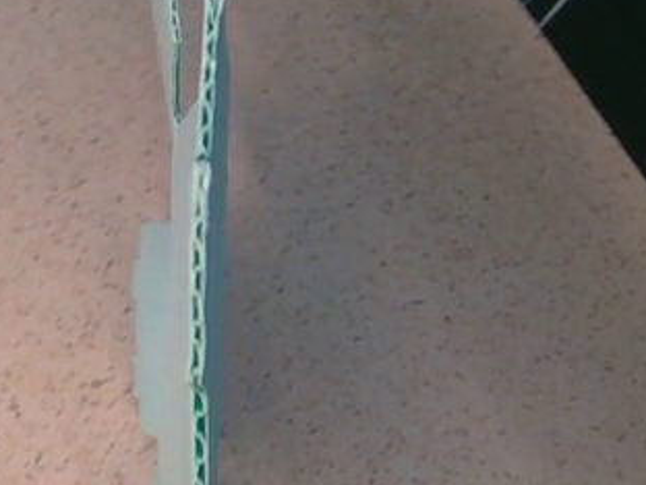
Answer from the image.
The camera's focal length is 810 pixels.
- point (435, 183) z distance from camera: 47 cm
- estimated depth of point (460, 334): 44 cm
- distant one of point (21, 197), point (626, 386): point (626, 386)
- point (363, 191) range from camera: 45 cm
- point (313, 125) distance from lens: 46 cm
